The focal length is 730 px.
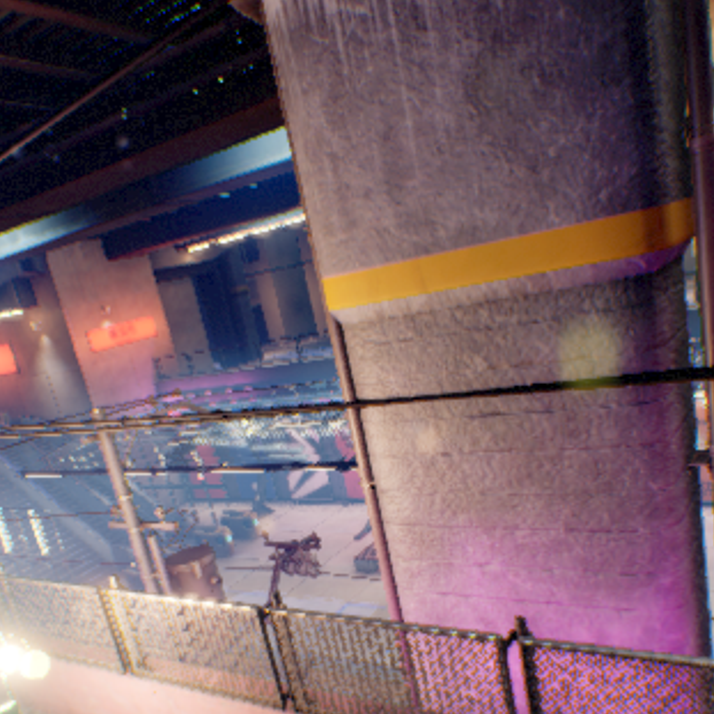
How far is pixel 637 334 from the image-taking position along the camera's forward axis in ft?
20.3

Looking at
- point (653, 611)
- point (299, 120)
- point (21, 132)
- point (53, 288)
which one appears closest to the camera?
point (653, 611)

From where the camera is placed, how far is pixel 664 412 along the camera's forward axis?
20.6ft

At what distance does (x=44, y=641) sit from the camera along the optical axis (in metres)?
9.86

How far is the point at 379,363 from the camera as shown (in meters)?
7.48

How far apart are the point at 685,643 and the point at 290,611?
12.1 feet

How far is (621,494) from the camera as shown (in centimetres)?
643

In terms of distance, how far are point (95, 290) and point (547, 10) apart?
36125mm

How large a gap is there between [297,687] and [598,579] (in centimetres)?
307

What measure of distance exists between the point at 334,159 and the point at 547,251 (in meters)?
2.20

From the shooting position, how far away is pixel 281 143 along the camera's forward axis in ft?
62.7

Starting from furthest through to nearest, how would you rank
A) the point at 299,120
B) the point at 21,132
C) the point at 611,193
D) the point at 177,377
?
the point at 177,377 → the point at 21,132 → the point at 299,120 → the point at 611,193

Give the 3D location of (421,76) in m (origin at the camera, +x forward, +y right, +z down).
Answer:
(6.63, 0.52, -2.23)

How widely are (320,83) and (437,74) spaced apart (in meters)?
1.16

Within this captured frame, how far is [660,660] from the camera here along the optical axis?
477 centimetres

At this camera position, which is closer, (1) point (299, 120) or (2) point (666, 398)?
(2) point (666, 398)

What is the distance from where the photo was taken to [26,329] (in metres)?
39.2

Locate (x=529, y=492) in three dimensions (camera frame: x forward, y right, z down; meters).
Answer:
(6.89, 1.63, 1.32)

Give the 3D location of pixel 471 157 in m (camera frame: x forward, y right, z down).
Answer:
(6.52, 0.94, -1.57)

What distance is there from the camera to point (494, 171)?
6442 millimetres

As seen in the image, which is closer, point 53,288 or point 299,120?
point 299,120

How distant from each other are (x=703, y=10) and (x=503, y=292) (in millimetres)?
2506
